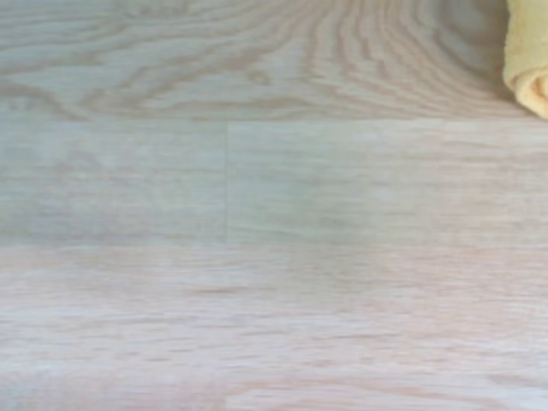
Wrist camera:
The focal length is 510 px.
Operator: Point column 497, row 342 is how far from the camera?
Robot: 20.8 centimetres
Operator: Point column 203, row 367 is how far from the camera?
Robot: 20.9 centimetres
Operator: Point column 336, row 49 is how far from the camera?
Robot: 21.5 centimetres
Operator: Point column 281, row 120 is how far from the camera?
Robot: 21.3 centimetres
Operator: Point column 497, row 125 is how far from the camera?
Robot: 21.2 centimetres
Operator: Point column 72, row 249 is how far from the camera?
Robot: 21.2 centimetres
